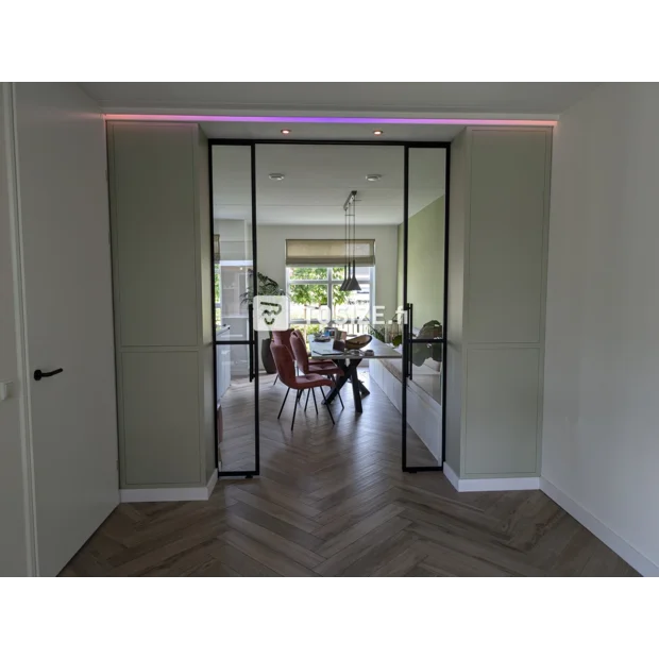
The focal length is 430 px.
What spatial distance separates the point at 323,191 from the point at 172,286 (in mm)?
2795

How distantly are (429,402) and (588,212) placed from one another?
180cm

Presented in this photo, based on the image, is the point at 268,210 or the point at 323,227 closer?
the point at 268,210

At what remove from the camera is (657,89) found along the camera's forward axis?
6.79 feet

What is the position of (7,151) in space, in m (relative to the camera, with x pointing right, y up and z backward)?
(-1.35, 0.75, -1.80)

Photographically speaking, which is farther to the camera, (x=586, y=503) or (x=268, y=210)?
(x=268, y=210)

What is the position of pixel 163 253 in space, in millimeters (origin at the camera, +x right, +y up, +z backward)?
(-1124, 514, -2898)

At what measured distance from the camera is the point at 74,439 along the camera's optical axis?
2316mm

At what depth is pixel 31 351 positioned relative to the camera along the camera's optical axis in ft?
6.33

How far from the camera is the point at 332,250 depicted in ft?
26.1

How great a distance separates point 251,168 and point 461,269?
67.4 inches

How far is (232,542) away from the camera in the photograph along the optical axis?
2.49 m

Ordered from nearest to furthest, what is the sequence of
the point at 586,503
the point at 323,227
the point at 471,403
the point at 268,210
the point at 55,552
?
the point at 55,552
the point at 586,503
the point at 471,403
the point at 268,210
the point at 323,227

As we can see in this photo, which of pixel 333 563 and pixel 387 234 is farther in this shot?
pixel 387 234

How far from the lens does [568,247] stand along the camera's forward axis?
9.15 ft

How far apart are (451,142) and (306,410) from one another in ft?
10.9

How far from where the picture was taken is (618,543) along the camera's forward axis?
2326 millimetres

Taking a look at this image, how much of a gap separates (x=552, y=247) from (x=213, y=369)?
2.58 m

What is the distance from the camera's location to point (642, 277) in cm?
216

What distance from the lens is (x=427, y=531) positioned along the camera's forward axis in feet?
8.51

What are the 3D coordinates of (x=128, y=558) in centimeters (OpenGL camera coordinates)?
(-110, -125, -235)

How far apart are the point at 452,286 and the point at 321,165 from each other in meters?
1.73

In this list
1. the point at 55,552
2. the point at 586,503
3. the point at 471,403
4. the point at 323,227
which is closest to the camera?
the point at 55,552
